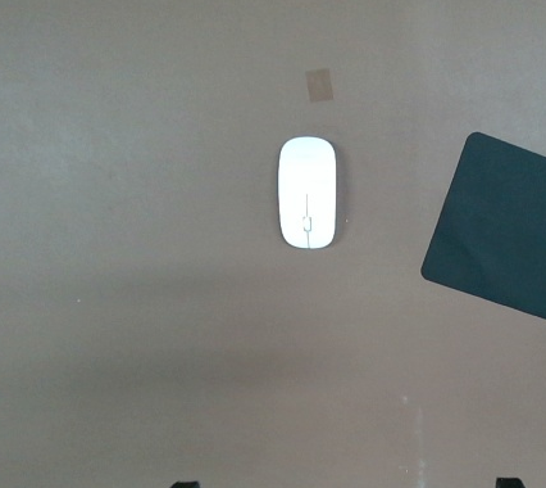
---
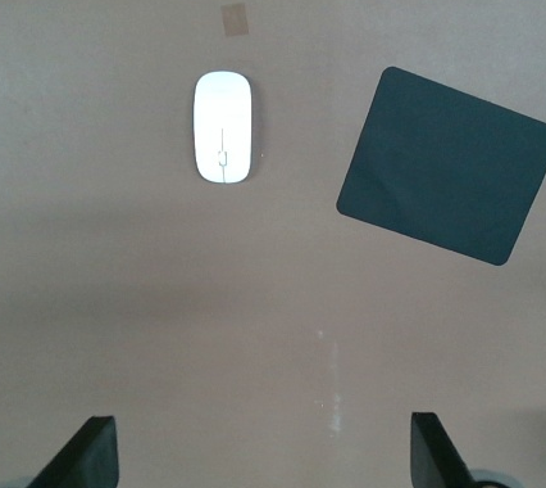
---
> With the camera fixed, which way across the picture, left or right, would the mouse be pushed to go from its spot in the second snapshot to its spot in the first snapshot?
right
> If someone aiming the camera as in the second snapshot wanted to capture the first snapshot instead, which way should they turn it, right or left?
left
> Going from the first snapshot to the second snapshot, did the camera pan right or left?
right
